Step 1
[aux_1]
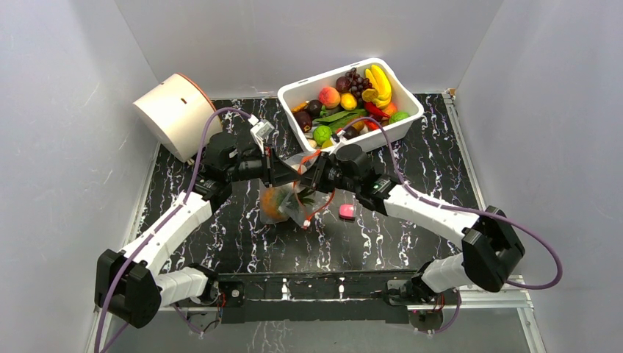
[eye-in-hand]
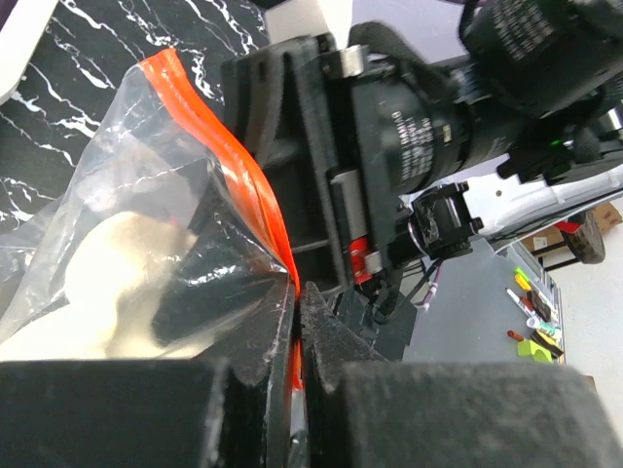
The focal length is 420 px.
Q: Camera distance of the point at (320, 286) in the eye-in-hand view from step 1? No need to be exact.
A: 18 centimetres
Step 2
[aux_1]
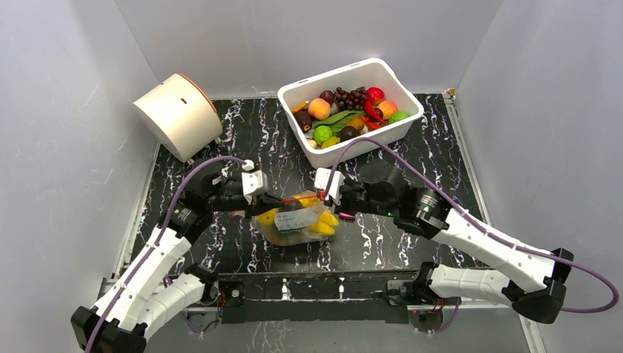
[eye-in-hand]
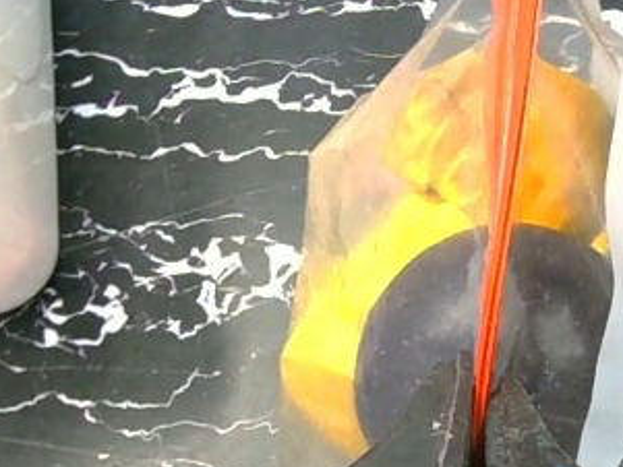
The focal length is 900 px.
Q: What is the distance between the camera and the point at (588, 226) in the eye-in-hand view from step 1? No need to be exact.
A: 169 centimetres
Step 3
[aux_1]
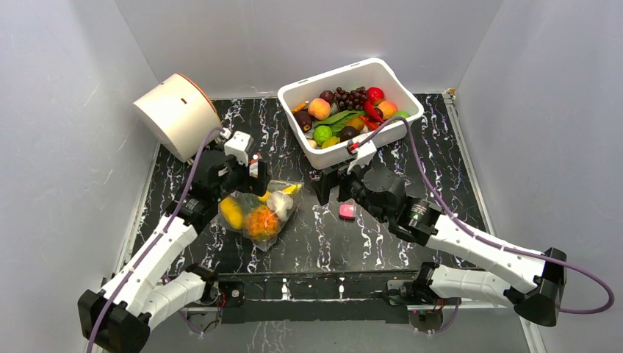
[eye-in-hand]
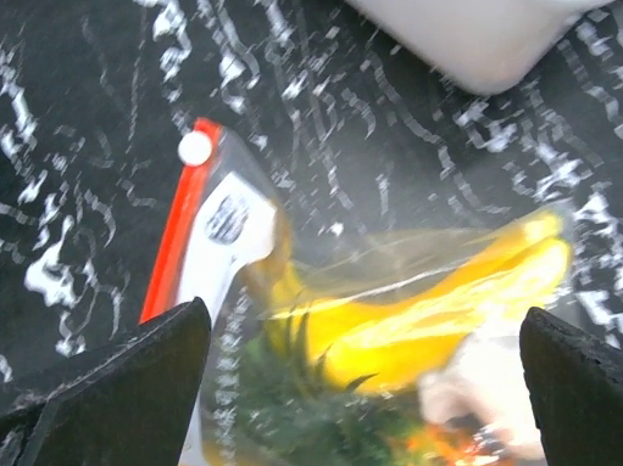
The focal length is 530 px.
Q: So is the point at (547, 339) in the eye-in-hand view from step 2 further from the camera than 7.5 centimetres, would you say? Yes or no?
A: yes
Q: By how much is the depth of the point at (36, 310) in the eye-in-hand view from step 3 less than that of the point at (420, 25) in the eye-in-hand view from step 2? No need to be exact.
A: 13 centimetres
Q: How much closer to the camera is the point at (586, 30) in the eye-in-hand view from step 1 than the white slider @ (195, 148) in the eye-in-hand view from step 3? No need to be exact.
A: 14 centimetres
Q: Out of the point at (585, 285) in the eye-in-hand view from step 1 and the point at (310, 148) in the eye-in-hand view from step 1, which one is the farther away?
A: the point at (585, 285) in the eye-in-hand view from step 1
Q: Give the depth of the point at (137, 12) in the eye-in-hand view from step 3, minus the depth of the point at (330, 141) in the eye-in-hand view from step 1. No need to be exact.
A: 25 centimetres
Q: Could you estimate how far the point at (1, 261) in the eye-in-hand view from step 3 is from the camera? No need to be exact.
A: 36 centimetres
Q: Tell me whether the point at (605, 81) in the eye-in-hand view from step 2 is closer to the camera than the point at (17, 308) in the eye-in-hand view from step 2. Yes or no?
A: yes
